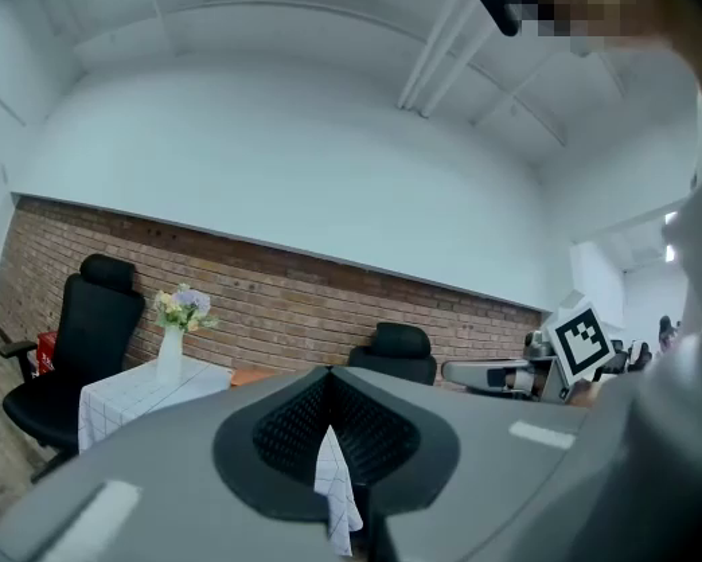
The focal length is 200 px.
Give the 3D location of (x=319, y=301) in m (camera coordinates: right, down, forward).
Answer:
(-0.168, 0.113, 1.079)

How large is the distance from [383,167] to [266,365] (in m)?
1.327

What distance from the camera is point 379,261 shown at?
1.062m

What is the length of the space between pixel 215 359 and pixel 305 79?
6.473 ft

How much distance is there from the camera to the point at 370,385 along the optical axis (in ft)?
0.294

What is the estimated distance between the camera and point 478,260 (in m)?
1.288

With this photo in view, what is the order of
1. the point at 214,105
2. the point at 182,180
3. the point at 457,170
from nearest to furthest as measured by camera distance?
the point at 182,180 < the point at 214,105 < the point at 457,170

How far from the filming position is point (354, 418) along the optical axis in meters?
0.086

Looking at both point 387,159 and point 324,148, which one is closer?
point 324,148

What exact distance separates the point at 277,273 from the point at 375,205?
665 mm

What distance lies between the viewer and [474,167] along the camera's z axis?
143.5cm

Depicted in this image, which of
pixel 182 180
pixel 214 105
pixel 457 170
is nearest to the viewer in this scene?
pixel 182 180

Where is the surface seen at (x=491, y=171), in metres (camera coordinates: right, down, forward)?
(1.281, -0.947, 1.509)

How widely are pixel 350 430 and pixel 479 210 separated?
1710mm

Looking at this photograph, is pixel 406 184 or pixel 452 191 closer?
pixel 406 184

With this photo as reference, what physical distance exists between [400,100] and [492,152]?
3.523ft

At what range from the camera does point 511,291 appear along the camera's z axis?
136.6cm

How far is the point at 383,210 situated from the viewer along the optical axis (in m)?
1.114

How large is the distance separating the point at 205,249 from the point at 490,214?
6.463 feet

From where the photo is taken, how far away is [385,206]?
1.119m

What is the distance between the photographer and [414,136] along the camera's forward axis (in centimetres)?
128.5

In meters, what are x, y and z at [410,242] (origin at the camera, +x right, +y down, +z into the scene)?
(0.344, -0.216, 1.138)

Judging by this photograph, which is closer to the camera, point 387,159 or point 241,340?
point 241,340
